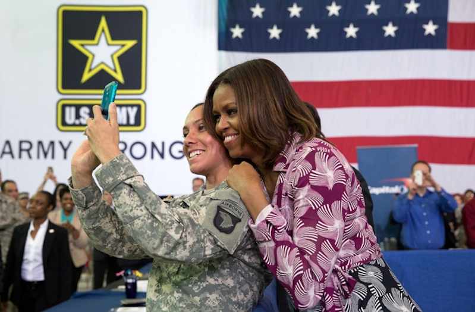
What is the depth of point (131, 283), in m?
3.457
